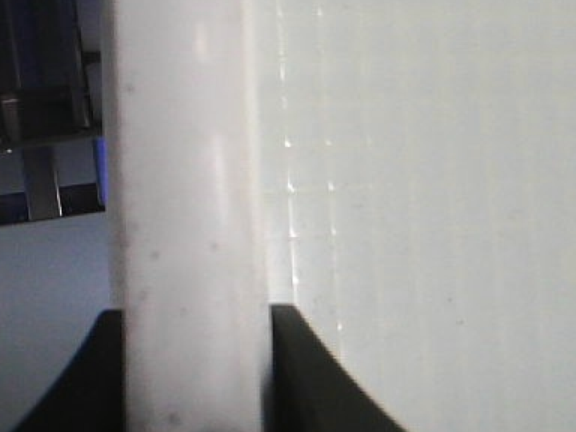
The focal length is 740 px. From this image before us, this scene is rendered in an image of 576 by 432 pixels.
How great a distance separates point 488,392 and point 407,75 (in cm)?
13.5

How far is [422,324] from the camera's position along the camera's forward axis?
1.038ft

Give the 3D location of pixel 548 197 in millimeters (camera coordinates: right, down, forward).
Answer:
(102, -8, 312)

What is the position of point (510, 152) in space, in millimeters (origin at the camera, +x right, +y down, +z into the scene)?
(88, -26, 309)

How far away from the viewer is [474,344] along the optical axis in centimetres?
32.0

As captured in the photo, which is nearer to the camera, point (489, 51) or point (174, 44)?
point (174, 44)

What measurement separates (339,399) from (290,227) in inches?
9.21

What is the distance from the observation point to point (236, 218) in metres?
0.090

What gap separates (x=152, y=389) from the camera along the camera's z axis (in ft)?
0.282

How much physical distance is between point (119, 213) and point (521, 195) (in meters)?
0.244

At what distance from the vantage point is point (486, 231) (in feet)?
1.001

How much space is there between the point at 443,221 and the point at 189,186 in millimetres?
228

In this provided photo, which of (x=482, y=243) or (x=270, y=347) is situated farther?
(x=482, y=243)

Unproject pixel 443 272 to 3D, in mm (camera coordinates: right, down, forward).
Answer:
(61, 22, 309)

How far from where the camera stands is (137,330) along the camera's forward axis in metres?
0.086

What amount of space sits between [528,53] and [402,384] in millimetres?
150

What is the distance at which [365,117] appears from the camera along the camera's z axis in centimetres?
30.3

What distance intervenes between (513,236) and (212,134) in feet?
0.777

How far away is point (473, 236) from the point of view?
1.002 ft

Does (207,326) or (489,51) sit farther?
(489,51)

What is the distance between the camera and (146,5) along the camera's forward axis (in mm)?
89
